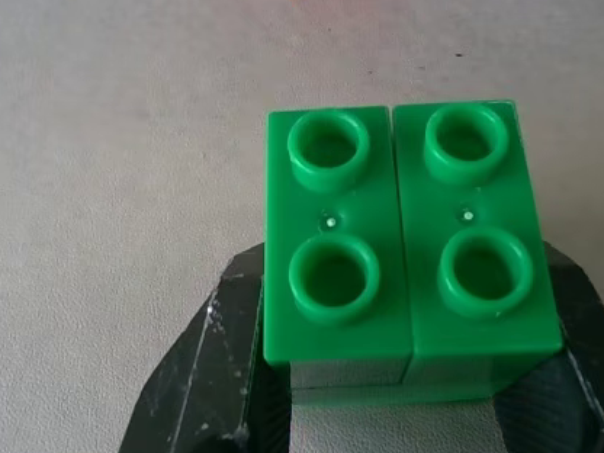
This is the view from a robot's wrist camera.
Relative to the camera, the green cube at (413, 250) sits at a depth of 3 inches.
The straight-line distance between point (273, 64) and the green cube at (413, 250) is 3 inches.
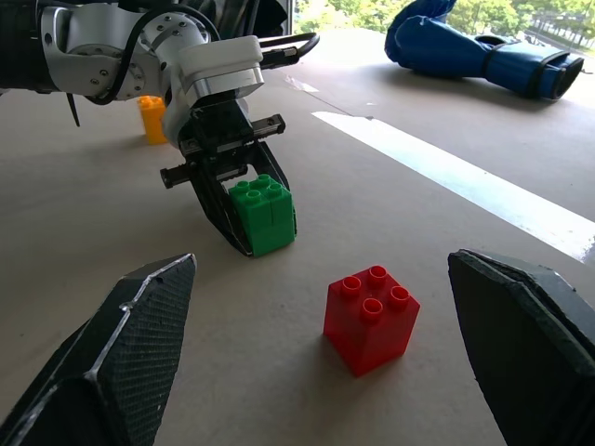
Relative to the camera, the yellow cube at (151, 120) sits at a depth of 14 inches.
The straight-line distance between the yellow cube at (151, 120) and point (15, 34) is 5 inches.
